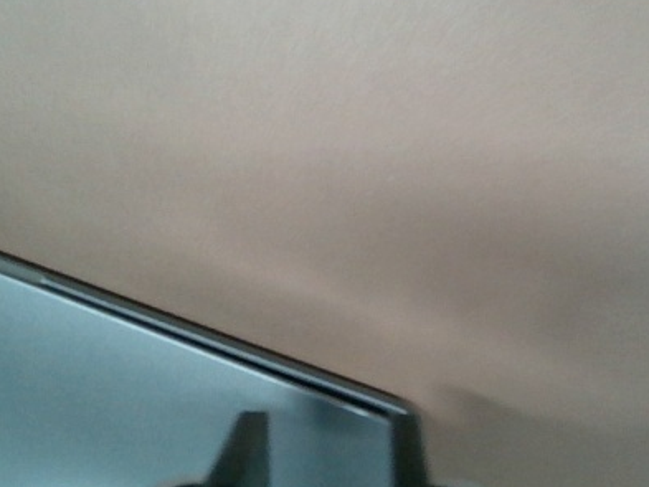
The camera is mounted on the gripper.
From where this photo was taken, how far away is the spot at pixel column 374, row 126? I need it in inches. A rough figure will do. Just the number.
7

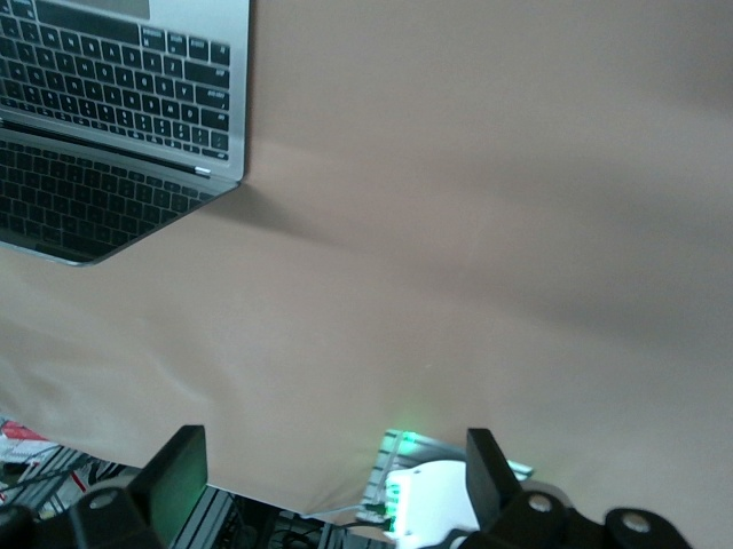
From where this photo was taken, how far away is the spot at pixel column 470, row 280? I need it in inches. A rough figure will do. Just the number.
18

